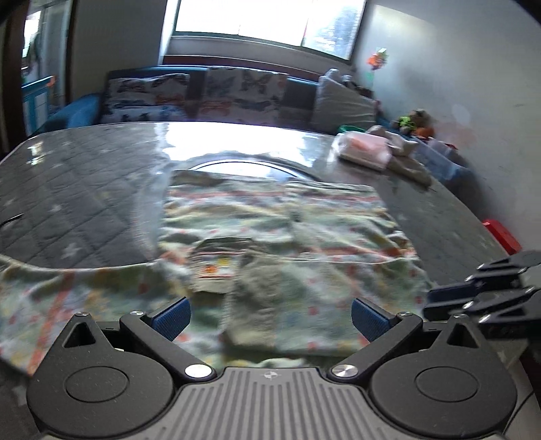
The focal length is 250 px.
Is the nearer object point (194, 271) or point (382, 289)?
point (194, 271)

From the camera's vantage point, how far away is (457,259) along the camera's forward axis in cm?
34.3

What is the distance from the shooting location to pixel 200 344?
0.17 metres

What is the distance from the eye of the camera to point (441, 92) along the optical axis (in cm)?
145.0

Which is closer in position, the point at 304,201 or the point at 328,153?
the point at 304,201

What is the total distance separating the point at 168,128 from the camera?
19.69 inches

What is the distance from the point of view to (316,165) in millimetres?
483

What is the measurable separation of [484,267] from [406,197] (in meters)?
0.30

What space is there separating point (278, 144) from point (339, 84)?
175.5 cm

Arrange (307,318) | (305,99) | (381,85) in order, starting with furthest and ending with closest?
(381,85) → (305,99) → (307,318)

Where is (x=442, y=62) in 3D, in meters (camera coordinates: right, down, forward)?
(1.408, -1.447, 1.331)

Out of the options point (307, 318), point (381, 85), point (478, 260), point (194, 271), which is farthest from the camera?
point (381, 85)

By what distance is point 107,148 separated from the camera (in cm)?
39.2

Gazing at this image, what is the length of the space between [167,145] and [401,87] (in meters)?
2.36

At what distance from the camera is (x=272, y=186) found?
379mm

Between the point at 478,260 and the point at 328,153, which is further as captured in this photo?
the point at 328,153

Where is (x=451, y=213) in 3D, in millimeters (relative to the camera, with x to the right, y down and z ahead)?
(420, -57, 482)

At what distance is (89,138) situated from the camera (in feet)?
1.36

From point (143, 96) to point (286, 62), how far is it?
1.60 meters

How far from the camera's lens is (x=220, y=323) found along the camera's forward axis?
0.19 meters

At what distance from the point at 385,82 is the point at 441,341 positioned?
2.76m

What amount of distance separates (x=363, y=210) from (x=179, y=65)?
191.2cm

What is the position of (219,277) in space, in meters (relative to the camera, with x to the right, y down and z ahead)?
(-0.047, 0.035, 0.218)
